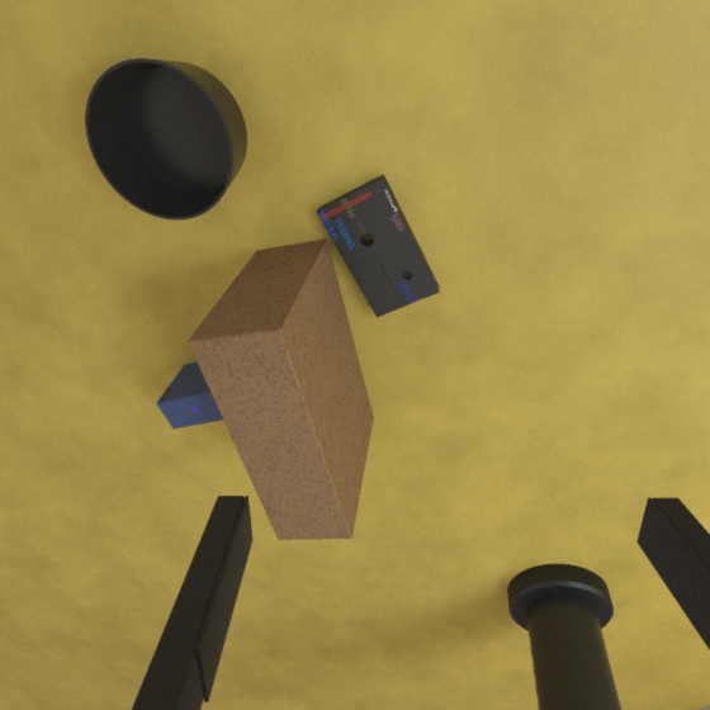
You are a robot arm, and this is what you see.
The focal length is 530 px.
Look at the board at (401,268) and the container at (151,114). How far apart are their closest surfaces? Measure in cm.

4.9

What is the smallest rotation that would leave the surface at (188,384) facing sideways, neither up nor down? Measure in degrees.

0

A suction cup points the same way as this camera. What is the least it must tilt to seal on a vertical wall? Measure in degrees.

55

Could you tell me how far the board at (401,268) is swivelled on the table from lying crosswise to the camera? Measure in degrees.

61

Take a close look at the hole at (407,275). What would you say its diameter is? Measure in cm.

0.6

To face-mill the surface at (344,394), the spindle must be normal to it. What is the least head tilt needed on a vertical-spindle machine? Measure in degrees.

90

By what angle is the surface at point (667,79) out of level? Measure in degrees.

0

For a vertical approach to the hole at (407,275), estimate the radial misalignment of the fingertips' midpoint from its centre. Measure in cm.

5.9

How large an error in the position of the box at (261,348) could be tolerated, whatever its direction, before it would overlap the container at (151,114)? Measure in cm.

3.9

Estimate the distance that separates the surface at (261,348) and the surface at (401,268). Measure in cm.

11.7

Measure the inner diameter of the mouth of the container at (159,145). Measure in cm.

7.7

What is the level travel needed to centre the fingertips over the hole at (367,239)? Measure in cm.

5.6

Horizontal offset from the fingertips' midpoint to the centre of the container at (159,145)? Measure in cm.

15.3

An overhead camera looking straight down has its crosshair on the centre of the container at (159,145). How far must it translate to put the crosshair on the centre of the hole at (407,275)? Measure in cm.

15.4

